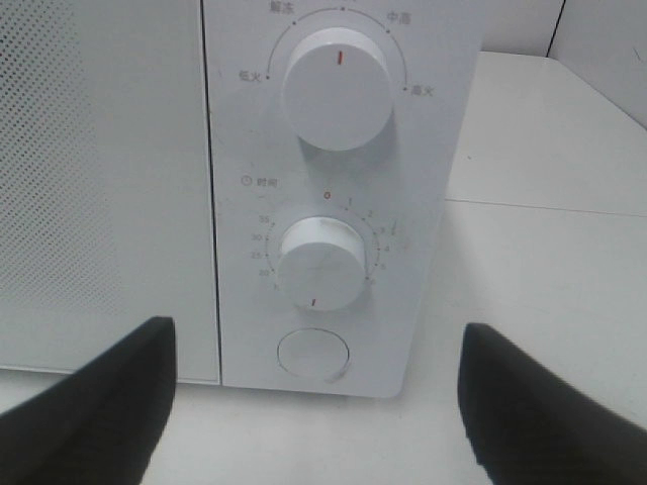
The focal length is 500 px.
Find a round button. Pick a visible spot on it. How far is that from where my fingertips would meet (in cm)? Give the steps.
Where the fingertips would meet: at (324, 355), depth ≈ 12.0 cm
Round button: at (311, 354), depth ≈ 24.9 cm
Forward = object depth − fingertip depth = 24.9 − 12.0 = 12.9 cm
Right of the fingertips ≈ -0.6 cm
Down from the fingertips ≈ 3.3 cm
Total distance = √(forward² + right² + down²) = √(12.9² + (-0.6)² + 3.3²) = 13.3 cm
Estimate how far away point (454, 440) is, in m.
0.27
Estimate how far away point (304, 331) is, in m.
0.24
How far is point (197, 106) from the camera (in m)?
0.18
